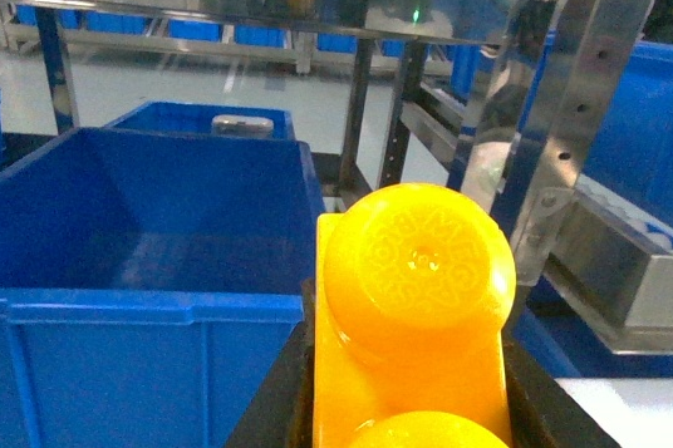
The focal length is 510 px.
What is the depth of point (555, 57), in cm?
47.2
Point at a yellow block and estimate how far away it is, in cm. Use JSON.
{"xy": [416, 266], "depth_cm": 6.9}
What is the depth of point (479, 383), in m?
0.07
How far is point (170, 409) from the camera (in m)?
0.41
